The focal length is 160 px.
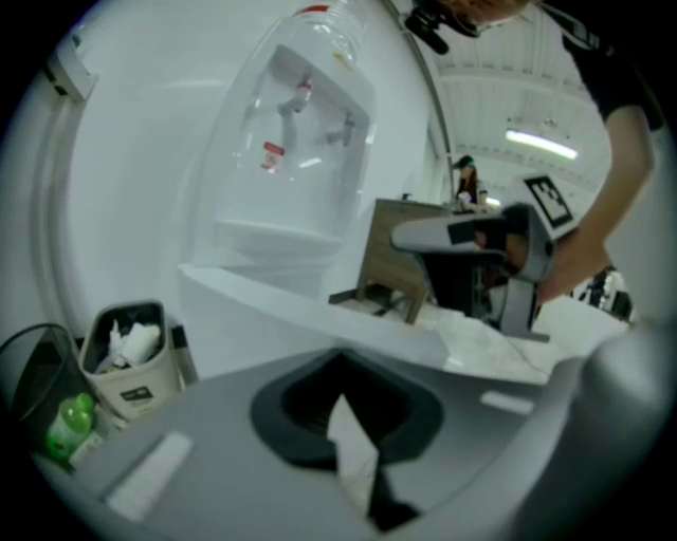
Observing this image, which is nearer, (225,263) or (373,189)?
(225,263)

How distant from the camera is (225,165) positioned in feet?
0.501

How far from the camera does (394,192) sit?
1.112m

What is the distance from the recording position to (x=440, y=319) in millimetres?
1099

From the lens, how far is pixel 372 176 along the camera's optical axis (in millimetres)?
873

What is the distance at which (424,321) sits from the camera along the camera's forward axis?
1.023m

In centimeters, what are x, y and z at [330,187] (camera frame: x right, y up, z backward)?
(-1.9, 16.9, -30.5)

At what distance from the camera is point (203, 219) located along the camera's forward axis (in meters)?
0.146

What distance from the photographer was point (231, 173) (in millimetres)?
166

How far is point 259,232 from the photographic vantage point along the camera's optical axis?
19.1cm

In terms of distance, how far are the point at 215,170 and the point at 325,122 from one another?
22.6 centimetres

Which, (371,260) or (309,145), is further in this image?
(371,260)

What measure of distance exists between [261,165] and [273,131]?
0.193 ft

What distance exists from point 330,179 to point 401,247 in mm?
238

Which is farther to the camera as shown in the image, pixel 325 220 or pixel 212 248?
pixel 325 220

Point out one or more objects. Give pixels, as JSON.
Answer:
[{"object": "door", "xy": [348, 316]}]

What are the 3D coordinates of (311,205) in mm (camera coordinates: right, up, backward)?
(-53, 121, -284)

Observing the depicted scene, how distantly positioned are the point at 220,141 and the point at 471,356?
1235mm
